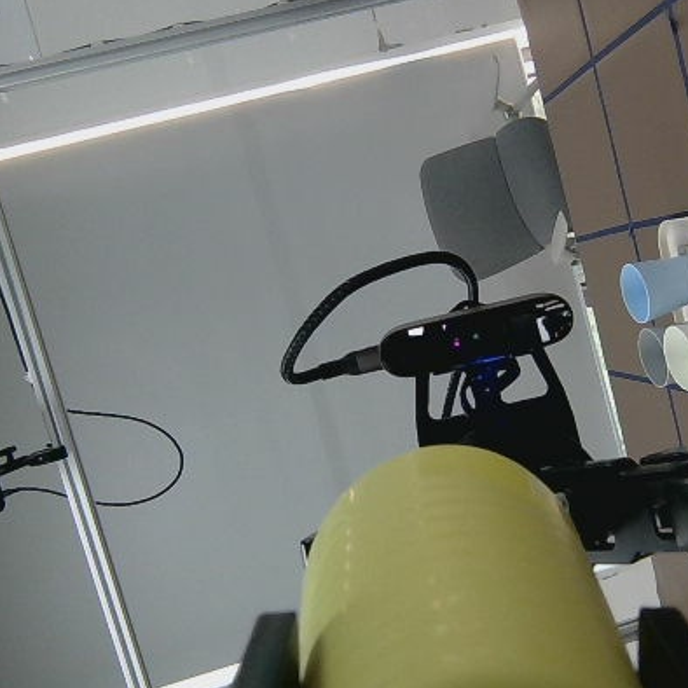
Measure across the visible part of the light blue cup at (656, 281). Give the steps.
Actual span ≈ 6.6 cm
Endpoints: (650, 260), (665, 312)
Span in the image = √((665 − 650)² + (312 − 260)²) = 54 px
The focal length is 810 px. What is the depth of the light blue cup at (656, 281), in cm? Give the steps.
Depth = focal length × actual span / span in the image = 810 × 6.6 / 54 = 99.0 cm
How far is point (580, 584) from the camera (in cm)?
14.2
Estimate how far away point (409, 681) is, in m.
0.11
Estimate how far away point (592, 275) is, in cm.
137.5
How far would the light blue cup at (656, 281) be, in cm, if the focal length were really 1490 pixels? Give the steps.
Depth = focal length × actual span / span in the image = 1490 × 6.6 / 54 = 182.1 cm
